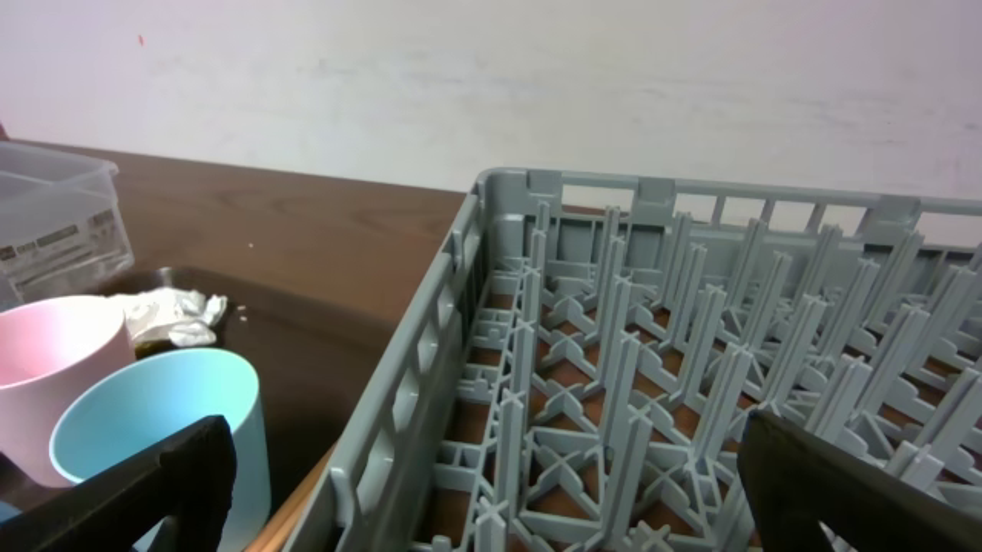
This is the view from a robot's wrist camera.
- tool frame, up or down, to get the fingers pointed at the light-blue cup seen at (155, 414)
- down
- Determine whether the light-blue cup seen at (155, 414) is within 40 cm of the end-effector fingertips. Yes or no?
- yes
